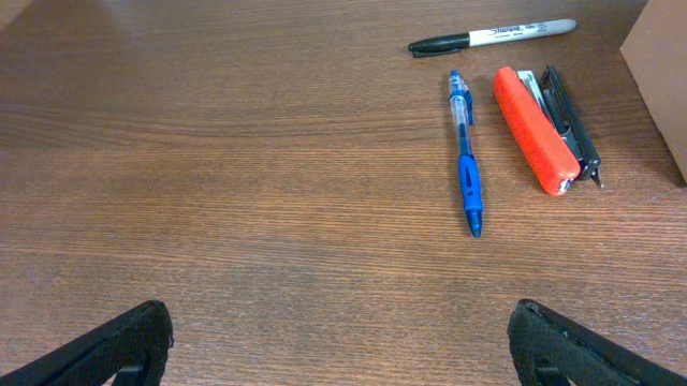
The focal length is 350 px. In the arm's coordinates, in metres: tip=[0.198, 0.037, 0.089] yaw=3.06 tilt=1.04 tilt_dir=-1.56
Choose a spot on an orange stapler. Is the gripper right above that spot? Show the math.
Orange stapler: pixel (552, 160)
Where the gripper would land: (373, 365)
Error right in the image: about 0.113 m
Error up in the image: about 0.107 m
Image right, in the arm's axes = (cos(yaw), sin(yaw)) = (cos(3.06), sin(3.06)) = (-0.997, 0.082)
Image up, in the arm's axes = (-sin(yaw), cos(yaw)) = (-0.082, -0.997)
Move = error right * image right + error up * image up = 0.113 * (-0.997, 0.082) + 0.107 * (-0.082, -0.997) = (-0.121, -0.097) m
Goal = tip + move = (0.198, 0.037) + (-0.121, -0.097) = (0.077, -0.060) m
Length of the move = sqrt((-0.121)^2 + (-0.097)^2) = 0.155 m
Lined up (within 0.02 m)? 0.155 >= 0.02, so no
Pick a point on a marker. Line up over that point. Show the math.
Marker: pixel (444, 44)
Where the gripper would land: (373, 365)
Error right in the image: about 0.071 m
Error up in the image: about 0.246 m
Image right, in the arm's axes = (cos(yaw), sin(yaw)) = (cos(3.06), sin(3.06)) = (-0.997, 0.082)
Image up, in the arm's axes = (-sin(yaw), cos(yaw)) = (-0.082, -0.997)
Move = error right * image right + error up * image up = 0.071 * (-0.997, 0.082) + 0.246 * (-0.082, -0.997) = (-0.091, -0.239) m
Goal = tip + move = (0.198, 0.037) + (-0.091, -0.239) = (0.107, -0.202) m
Length of the move = sqrt((-0.091)^2 + (-0.239)^2) = 0.256 m
Lined up before the move (within 0.02 m)? 0.256 >= 0.02, so no
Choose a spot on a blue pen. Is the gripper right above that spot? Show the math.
Blue pen: pixel (462, 97)
Where the gripper would land: (373, 365)
Error right in the image: about 0.074 m
Error up in the image: about 0.180 m
Image right, in the arm's axes = (cos(yaw), sin(yaw)) = (cos(3.06), sin(3.06)) = (-0.997, 0.082)
Image up, in the arm's axes = (-sin(yaw), cos(yaw)) = (-0.082, -0.997)
Move = error right * image right + error up * image up = 0.074 * (-0.997, 0.082) + 0.180 * (-0.082, -0.997) = (-0.089, -0.173) m
Goal = tip + move = (0.198, 0.037) + (-0.089, -0.173) = (0.109, -0.136) m
Length of the move = sqrt((-0.089)^2 + (-0.173)^2) = 0.195 m
Lined up (within 0.02 m)? 0.195 >= 0.02, so no
